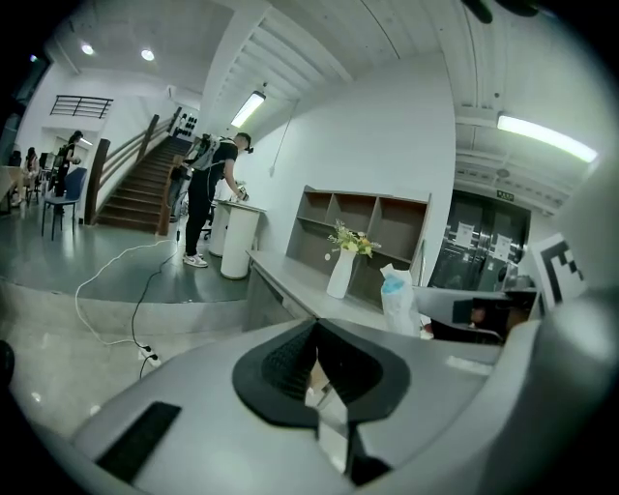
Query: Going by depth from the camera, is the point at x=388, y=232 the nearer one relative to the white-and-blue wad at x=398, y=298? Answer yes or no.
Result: No
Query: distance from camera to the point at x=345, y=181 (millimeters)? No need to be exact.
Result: 1005mm
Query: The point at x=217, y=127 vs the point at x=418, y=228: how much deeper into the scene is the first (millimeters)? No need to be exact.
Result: 1928mm
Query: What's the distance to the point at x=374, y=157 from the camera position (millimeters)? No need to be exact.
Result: 848mm
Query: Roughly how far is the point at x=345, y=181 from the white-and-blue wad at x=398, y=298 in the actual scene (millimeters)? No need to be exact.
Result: 1049mm
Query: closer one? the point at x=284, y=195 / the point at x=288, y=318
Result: The point at x=288, y=318
